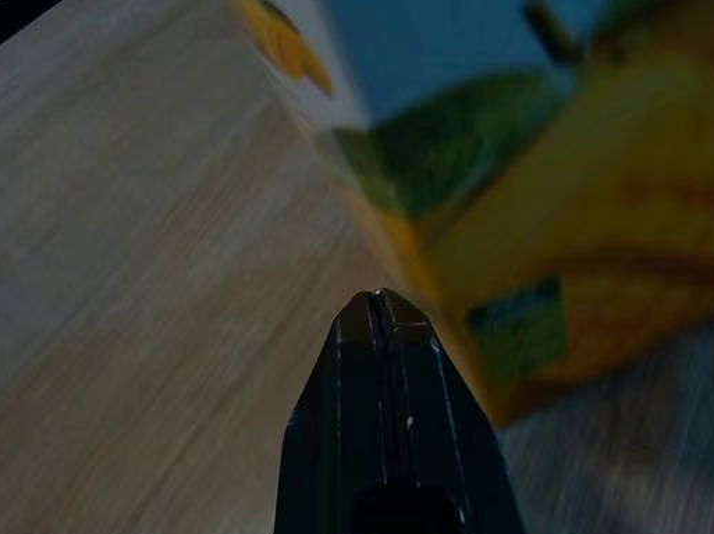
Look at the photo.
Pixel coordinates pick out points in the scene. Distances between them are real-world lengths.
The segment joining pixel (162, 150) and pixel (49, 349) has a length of 11 cm.
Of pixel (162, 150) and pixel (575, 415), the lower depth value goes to pixel (575, 415).
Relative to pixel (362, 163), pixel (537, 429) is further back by 4 cm.
